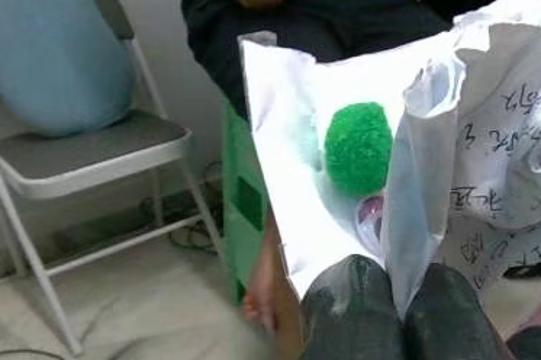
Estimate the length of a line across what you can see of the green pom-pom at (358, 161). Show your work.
Actual size ≈ 1.9 cm
Endpoints: (358, 103), (358, 198)
Size in pixels = 198 - 103 = 95 px
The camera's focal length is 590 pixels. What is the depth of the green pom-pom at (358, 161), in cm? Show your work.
Distance = focal length * actual size / size in pixels = 590 * 1.9 / 95 = 11.8 cm
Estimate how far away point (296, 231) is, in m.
0.110
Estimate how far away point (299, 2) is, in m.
0.903
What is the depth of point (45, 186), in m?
1.085
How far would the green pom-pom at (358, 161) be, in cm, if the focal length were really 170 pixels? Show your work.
Distance = focal length * actual size / size in pixels = 170 * 1.9 / 95 = 3.4 cm
